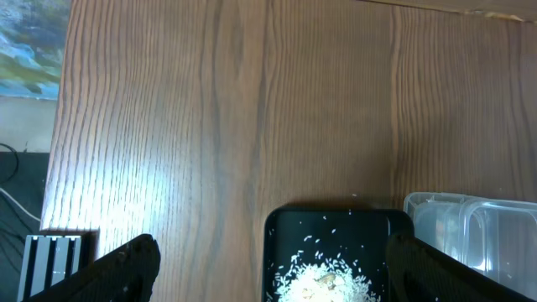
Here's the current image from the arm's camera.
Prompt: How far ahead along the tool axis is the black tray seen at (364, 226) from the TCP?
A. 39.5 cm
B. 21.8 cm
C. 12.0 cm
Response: B.

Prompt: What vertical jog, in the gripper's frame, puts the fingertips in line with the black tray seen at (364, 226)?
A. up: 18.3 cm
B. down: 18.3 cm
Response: B.

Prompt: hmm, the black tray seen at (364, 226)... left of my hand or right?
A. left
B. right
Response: B.

